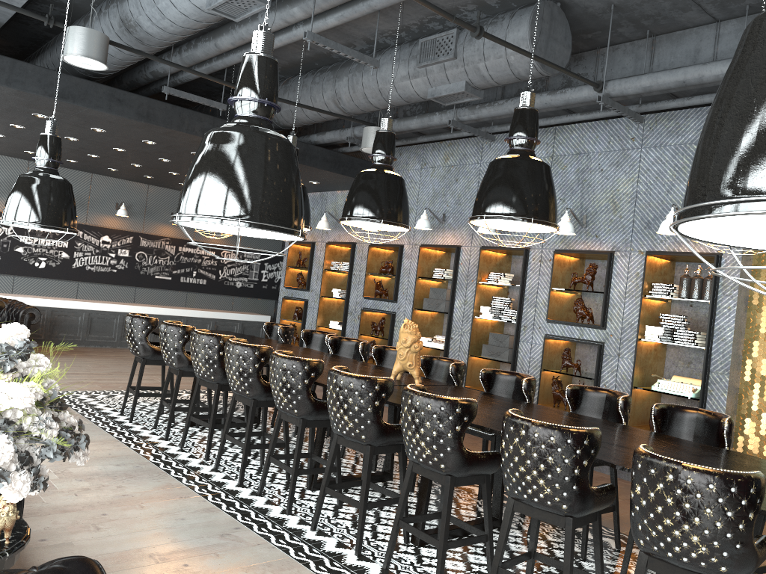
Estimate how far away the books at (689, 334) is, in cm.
659.5
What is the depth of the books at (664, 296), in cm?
679.5
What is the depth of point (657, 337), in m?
6.724
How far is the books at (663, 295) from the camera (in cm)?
681.1
